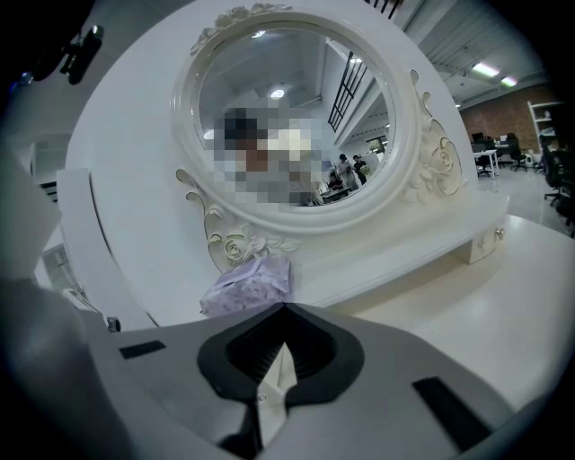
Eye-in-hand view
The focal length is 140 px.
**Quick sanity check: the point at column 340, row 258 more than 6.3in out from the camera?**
Yes

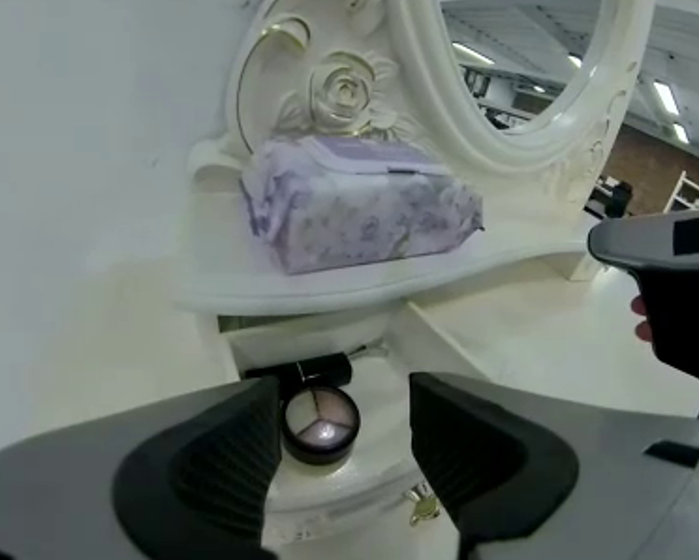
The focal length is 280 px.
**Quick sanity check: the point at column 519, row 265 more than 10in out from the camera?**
Yes

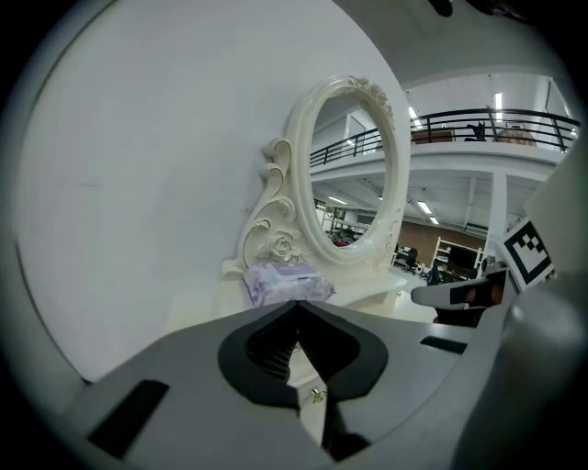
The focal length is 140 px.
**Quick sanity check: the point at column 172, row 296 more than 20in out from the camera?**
No

